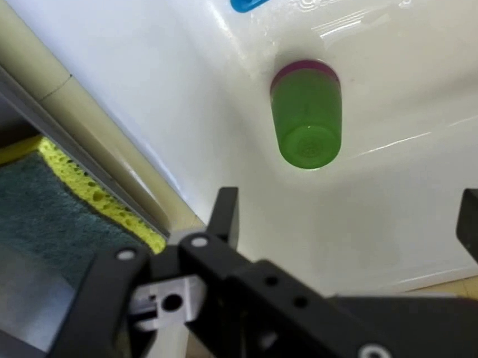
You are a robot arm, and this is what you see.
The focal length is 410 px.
width of the green cup (m): 0.07
sensor-to-green cup distance (m): 0.39
approx. length of the green cup (m): 0.11
